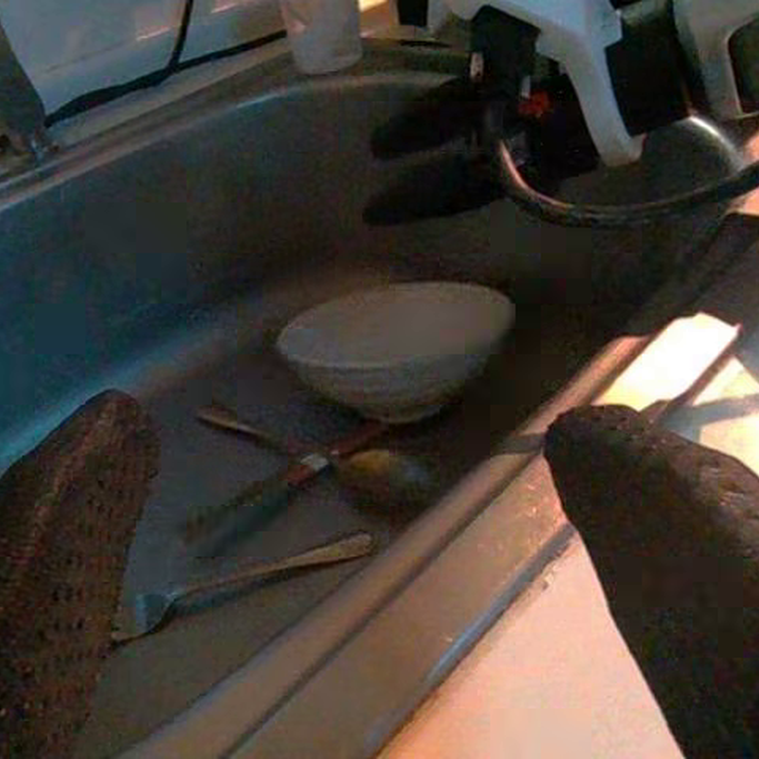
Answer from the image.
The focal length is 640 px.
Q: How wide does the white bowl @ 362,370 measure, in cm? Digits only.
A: 14.1
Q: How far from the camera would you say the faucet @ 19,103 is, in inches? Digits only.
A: 15.9
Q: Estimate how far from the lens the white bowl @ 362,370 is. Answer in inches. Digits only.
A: 16.4
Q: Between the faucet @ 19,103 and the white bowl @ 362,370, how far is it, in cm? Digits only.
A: 28.1
